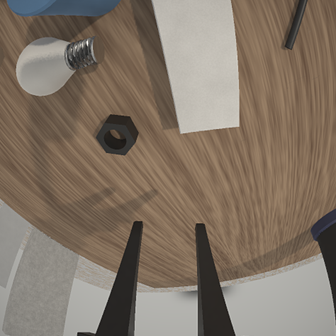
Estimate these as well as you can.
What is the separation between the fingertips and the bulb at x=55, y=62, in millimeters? About 118 millimeters straight-line.
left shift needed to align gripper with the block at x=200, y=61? No
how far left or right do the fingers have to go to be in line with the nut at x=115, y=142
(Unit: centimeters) 4.1 centimeters to the left, roughly.
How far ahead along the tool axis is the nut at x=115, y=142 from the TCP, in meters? 0.049 meters forward.
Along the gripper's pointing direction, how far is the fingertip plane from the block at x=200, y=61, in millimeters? Something like 34 millimeters.
